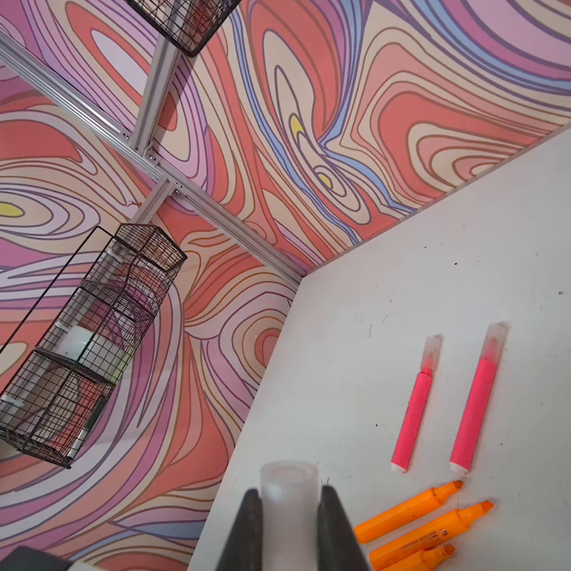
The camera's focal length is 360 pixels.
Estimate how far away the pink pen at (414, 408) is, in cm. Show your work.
Physical span ~ 14.3 cm
Edges: (397, 472), (435, 335)
Span in pixels = sqrt((435 - 397)**2 + (472 - 335)**2) = 142 px
Depth = focal length * physical span / span in pixels = 360 * 14.3 / 142 = 36.3 cm
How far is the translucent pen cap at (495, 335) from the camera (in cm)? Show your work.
Physical span ~ 3.7 cm
Edges: (489, 359), (500, 321)
Span in pixels = sqrt((500 - 489)**2 + (359 - 321)**2) = 40 px
Depth = focal length * physical span / span in pixels = 360 * 3.7 / 40 = 33.3 cm
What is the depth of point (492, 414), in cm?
31.0
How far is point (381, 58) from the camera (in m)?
0.480
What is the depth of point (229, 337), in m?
0.808
